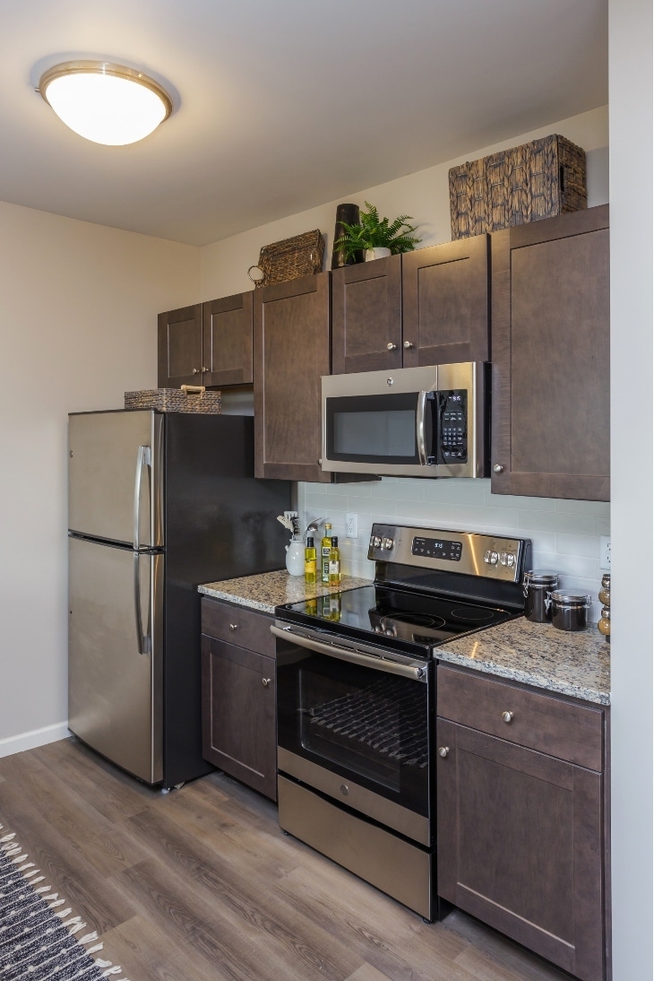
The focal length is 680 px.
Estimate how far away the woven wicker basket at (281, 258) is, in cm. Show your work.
Edges: (247, 274), (324, 249)
Physical size ≈ 36.6 cm
Apparent size = √((324 − 247)² + (274 − 249)²) = 81 px
Distance from the camera = focal length × physical size ÷ apparent size = 680 × 36.6 ÷ 81 = 307.3 cm
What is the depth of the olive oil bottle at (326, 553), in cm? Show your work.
Edges: (326, 522), (323, 583)
Physical size ≈ 26.6 cm
Apparent size = √((326 − 323)² + (583 − 522)²) = 61 px
Distance from the camera = focal length × physical size ÷ apparent size = 680 × 26.6 ÷ 61 = 296.5 cm
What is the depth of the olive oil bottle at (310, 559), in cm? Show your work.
Edges: (310, 536), (310, 583)
Physical size ≈ 20.8 cm
Apparent size = 583 − 536 = 47 px
Distance from the camera = focal length × physical size ÷ apparent size = 680 × 20.8 ÷ 47 = 300.9 cm
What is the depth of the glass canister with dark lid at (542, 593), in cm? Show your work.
Edges: (540, 572), (540, 623)
Physical size ≈ 16.4 cm
Apparent size = 623 − 572 = 51 px
Distance from the camera = focal length × physical size ÷ apparent size = 680 × 16.4 ÷ 51 = 218.7 cm
